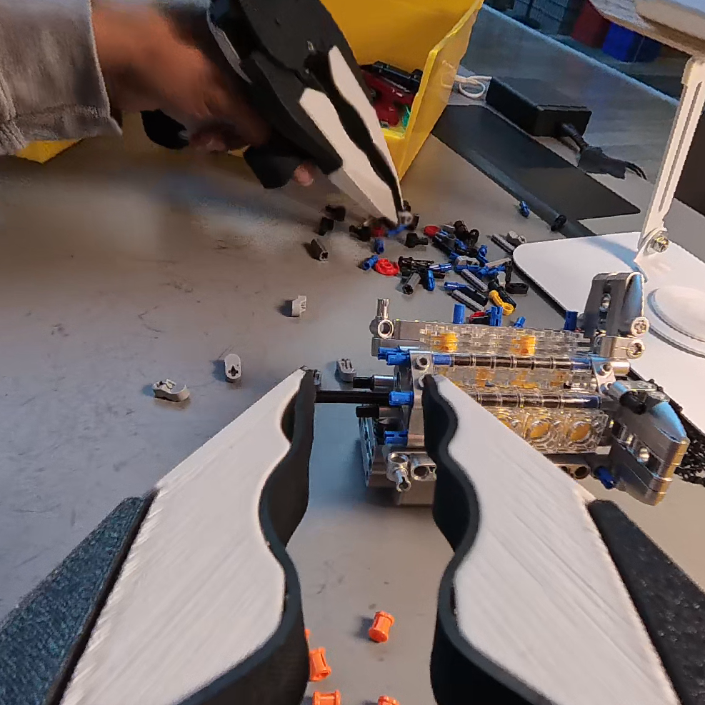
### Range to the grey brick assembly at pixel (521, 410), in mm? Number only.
204

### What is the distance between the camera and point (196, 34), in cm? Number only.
34.4

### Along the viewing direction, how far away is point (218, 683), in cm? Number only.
6.2

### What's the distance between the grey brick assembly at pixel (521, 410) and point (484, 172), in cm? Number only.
39.2

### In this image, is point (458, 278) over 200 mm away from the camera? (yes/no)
yes

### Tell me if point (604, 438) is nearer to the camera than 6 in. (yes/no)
no

